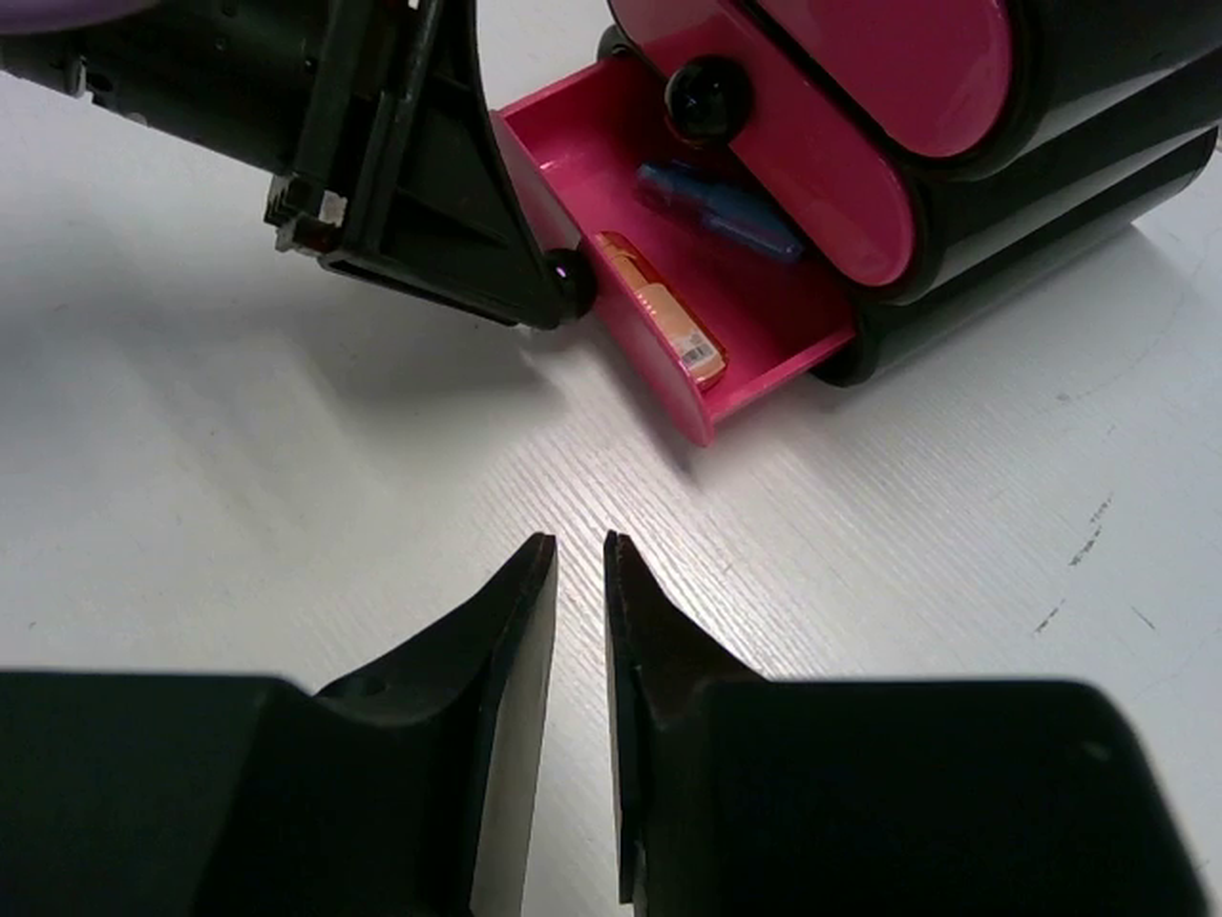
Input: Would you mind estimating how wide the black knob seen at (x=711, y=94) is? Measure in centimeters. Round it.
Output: 3 cm
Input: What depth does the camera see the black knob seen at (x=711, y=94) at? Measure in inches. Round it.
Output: 10 in
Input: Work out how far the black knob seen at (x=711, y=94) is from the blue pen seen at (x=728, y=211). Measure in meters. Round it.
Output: 0.07 m
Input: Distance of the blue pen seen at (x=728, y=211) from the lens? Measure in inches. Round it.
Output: 13 in
